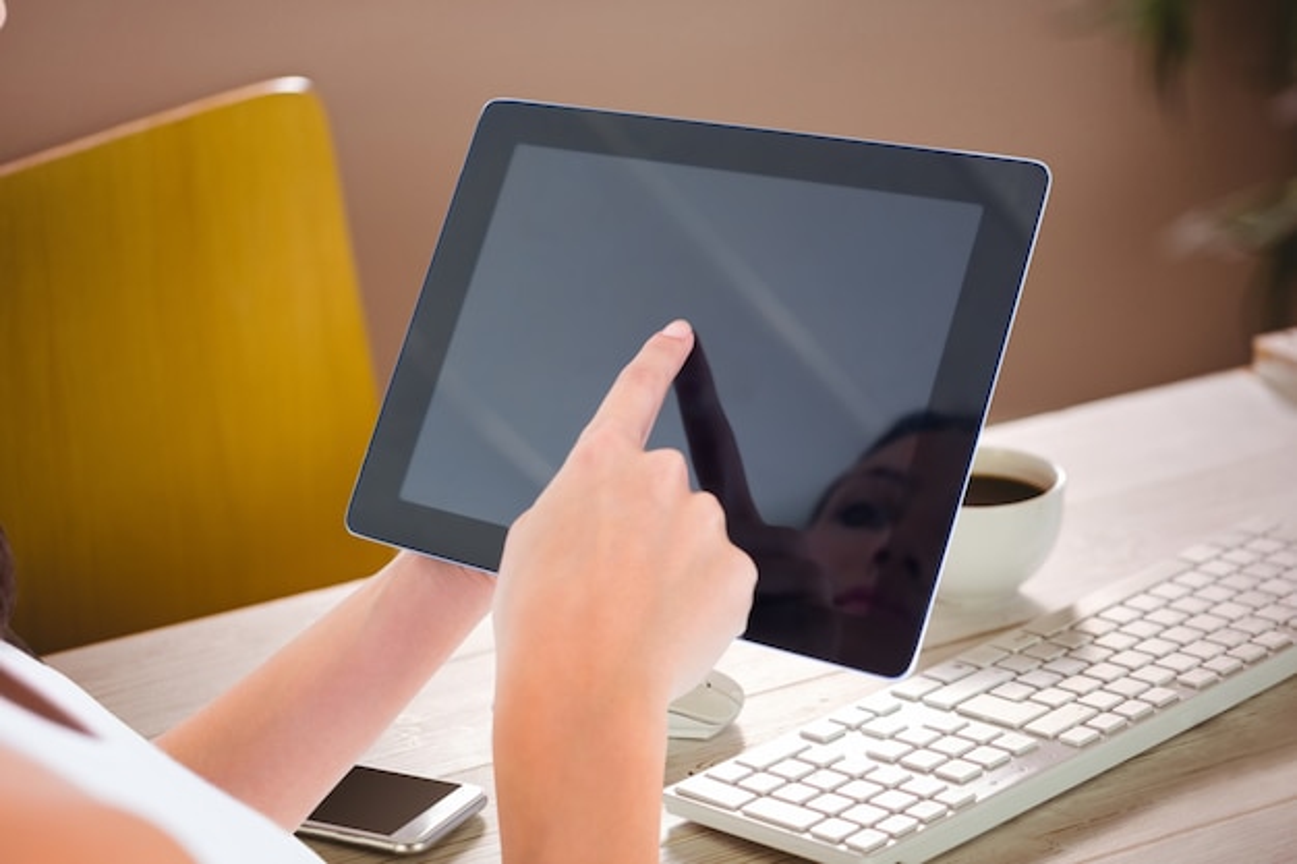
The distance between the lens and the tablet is one hundred seven centimetres.
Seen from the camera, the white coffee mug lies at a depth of one hundred twenty-seven centimetres.
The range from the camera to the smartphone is one hundred thirteen centimetres.
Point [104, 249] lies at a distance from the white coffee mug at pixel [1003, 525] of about sixty-seven centimetres.
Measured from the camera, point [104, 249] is one hundred sixty-seven centimetres away.
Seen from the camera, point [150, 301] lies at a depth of one hundred sixty-eight centimetres.
